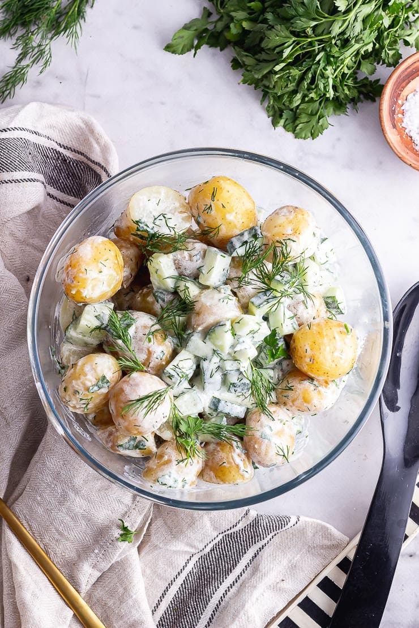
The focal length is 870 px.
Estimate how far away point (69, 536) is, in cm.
57.4
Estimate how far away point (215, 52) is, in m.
0.61
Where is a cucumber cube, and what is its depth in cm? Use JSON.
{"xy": [214, 267], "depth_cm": 48.1}
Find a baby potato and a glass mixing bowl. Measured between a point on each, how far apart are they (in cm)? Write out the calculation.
Baby potato: pixel (154, 212), depth ≈ 49.6 cm
Glass mixing bowl: pixel (266, 196), depth ≈ 56.8 cm
Gap across the image ≈ 7.2 cm
Depth gap = 56.8 − 49.6 = 7.2 cm
Total distance = √(gap across the image² + depth gap²) = √(7.2² + 7.2²) = 10.2 cm
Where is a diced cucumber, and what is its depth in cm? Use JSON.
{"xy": [89, 324], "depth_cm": 48.4}
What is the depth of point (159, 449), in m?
0.49
